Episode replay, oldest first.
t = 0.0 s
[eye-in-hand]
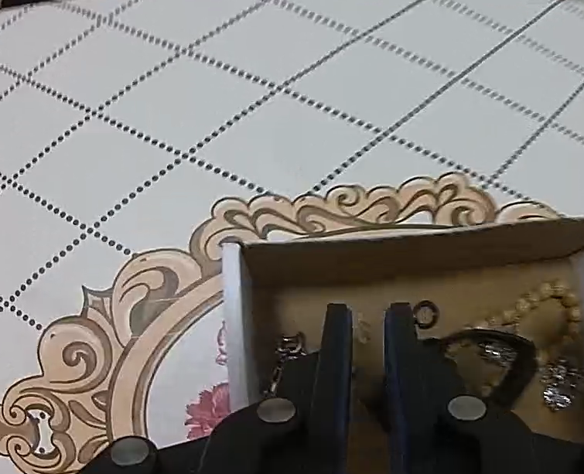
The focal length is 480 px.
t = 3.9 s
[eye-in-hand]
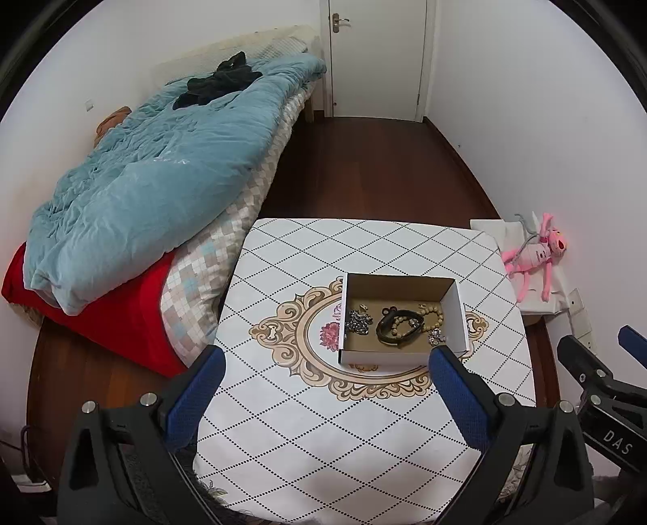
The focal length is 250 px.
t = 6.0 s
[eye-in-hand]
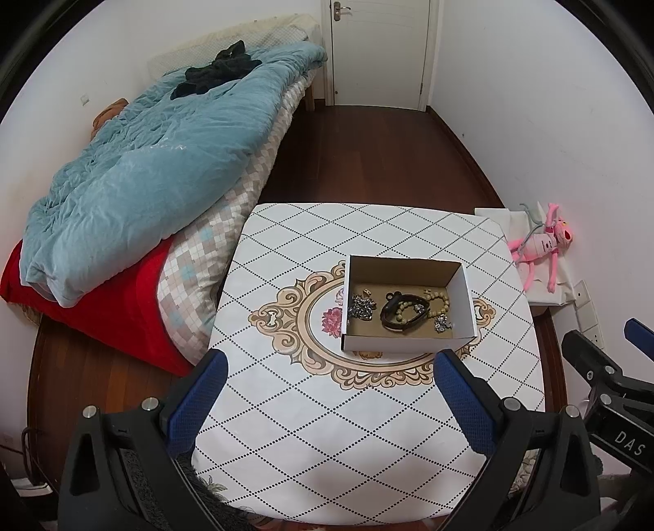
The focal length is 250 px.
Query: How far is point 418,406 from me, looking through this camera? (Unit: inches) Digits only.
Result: 11.6
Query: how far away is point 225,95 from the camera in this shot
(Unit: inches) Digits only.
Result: 27.5
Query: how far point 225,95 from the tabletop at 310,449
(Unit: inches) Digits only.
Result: 42.0
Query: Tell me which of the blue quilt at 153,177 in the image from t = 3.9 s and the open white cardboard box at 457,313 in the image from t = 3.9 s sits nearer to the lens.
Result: open white cardboard box
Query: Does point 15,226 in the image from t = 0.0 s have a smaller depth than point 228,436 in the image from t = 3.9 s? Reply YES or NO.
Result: YES
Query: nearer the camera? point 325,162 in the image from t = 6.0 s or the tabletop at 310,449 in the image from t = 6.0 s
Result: tabletop at 310,449 in the image from t = 6.0 s
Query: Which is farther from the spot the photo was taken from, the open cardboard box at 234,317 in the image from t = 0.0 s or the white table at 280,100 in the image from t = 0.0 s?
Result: white table
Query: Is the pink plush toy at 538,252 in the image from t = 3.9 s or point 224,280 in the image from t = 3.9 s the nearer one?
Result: point 224,280 in the image from t = 3.9 s
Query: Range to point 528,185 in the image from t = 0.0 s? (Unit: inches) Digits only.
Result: 9.3
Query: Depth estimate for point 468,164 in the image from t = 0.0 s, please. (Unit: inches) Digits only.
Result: 9.4
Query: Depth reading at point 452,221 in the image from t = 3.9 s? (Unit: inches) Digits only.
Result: 44.5
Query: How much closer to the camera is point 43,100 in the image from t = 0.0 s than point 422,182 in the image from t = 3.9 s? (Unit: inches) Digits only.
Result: 42.4
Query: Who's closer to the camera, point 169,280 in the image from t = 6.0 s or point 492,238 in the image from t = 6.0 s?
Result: point 169,280 in the image from t = 6.0 s
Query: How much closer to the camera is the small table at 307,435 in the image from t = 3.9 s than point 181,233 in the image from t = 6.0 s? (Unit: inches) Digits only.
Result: 5.5
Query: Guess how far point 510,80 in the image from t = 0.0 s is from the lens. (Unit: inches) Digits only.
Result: 10.0
